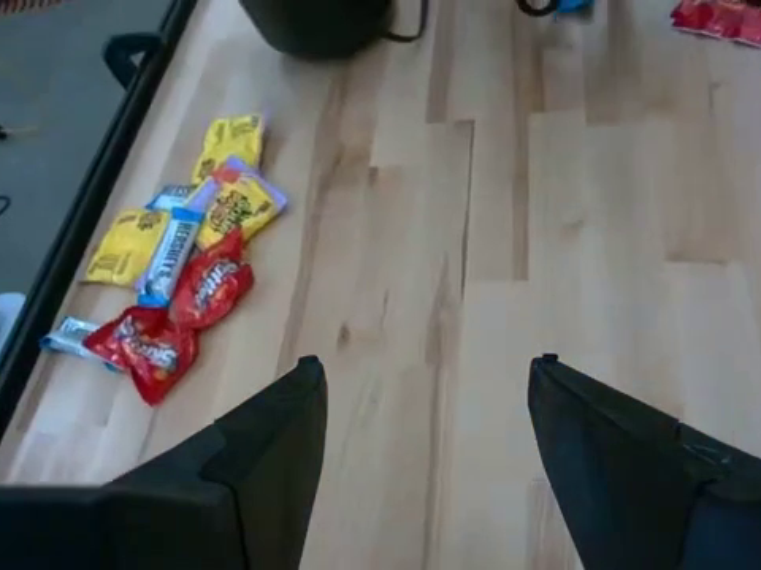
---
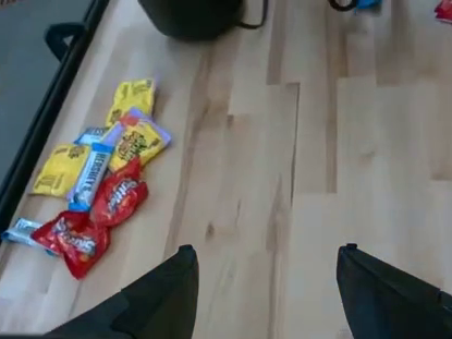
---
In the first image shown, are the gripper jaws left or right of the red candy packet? right
